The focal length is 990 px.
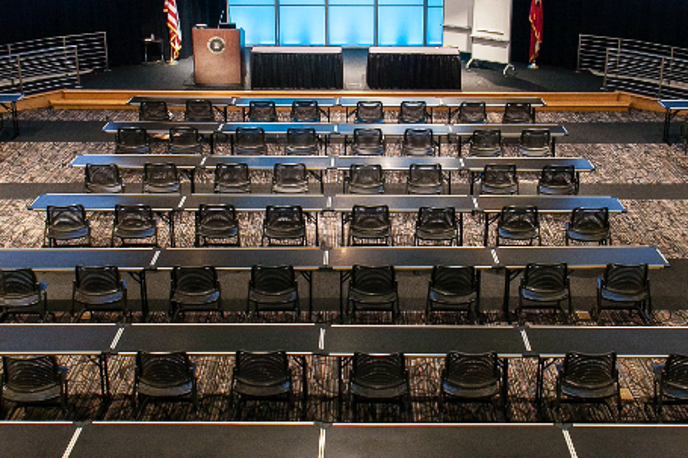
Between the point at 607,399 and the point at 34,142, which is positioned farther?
the point at 34,142

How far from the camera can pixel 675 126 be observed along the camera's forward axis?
19146 millimetres

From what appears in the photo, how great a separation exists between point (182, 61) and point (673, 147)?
1176 cm

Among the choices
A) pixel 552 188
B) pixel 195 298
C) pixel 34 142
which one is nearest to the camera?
pixel 195 298

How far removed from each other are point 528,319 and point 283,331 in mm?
3318

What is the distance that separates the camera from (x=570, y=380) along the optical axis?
28.3 feet

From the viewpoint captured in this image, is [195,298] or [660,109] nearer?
[195,298]

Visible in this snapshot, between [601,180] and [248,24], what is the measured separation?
12596mm

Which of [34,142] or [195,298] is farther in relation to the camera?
[34,142]

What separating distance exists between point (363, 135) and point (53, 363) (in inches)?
292

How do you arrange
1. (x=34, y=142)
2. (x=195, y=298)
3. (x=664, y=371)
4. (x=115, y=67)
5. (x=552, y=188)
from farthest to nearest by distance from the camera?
(x=115, y=67)
(x=34, y=142)
(x=552, y=188)
(x=195, y=298)
(x=664, y=371)

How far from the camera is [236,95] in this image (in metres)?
19.7

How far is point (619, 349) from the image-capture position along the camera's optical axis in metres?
8.52

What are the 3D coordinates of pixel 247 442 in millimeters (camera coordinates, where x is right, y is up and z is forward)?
(-713, -1569, 7232)

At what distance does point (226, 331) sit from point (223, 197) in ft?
11.2

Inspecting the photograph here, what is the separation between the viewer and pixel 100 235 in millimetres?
13332

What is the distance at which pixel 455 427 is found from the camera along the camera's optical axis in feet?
24.1

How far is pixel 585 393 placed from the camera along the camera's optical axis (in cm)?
857

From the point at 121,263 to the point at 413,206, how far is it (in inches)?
140

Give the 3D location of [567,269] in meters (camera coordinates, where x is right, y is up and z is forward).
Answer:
(2.48, -0.45, 10.97)

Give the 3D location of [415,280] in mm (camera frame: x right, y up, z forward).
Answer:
(859, -624, 11954)

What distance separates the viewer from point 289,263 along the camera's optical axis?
401 inches

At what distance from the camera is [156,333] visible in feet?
29.2
